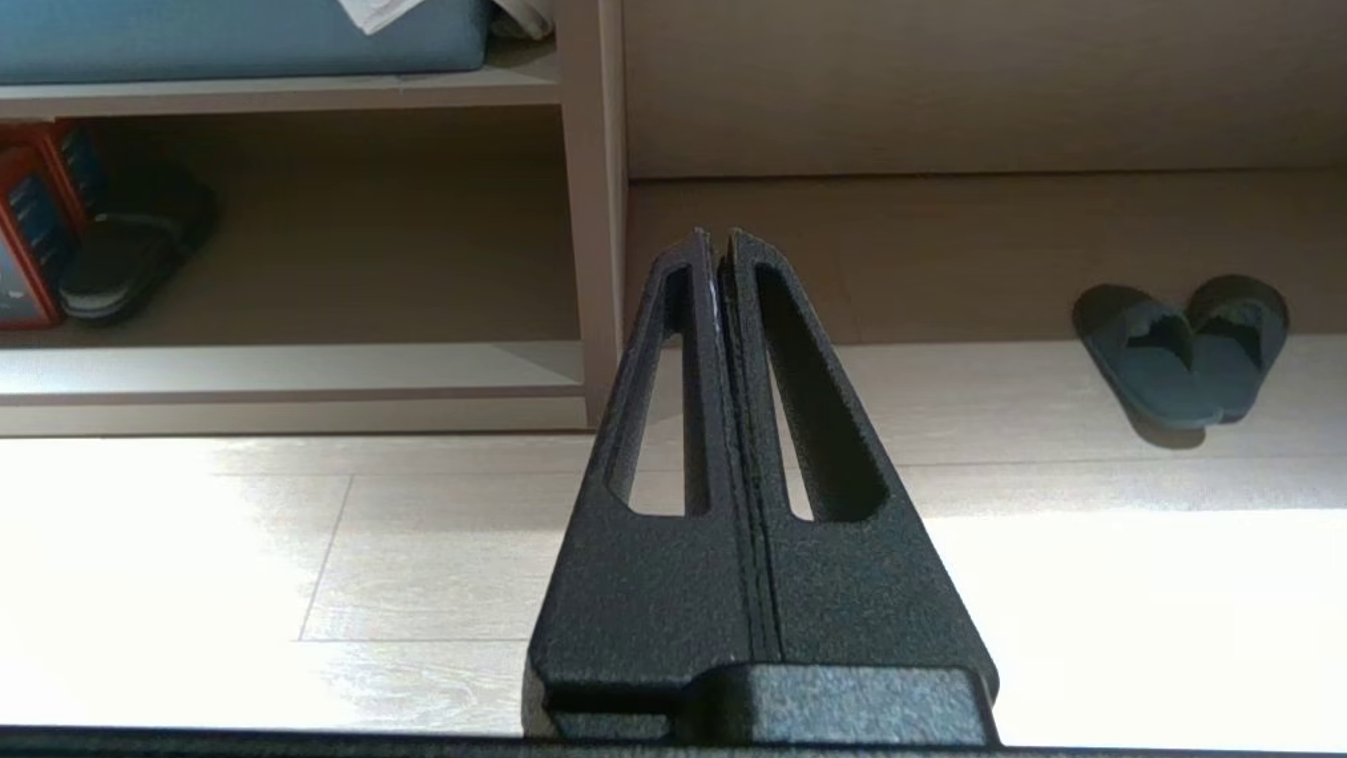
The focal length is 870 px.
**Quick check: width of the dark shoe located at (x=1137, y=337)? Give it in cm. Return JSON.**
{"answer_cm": 11.3}

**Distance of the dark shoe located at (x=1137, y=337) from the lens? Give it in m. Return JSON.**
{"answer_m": 1.021}

